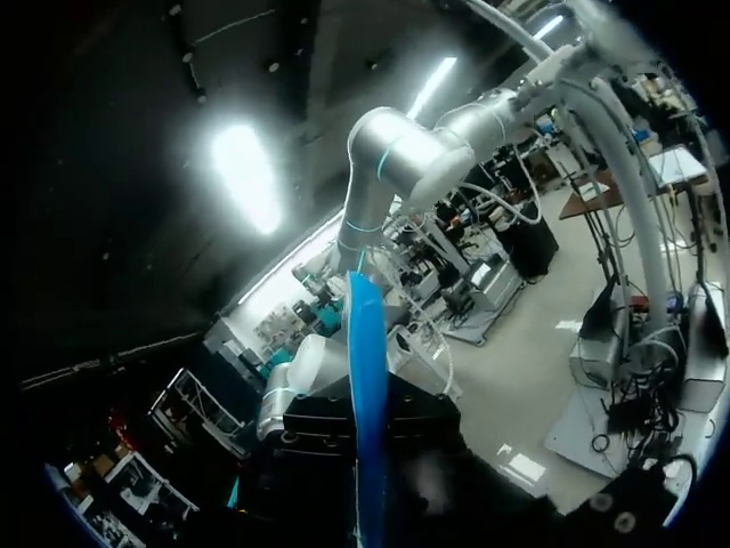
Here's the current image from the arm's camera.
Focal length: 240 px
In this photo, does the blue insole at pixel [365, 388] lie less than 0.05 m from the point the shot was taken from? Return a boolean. False
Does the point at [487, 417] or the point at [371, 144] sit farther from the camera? point at [487, 417]
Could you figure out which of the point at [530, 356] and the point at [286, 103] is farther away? point at [286, 103]
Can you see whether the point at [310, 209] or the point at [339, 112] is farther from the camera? point at [310, 209]
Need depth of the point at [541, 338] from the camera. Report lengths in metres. 1.25
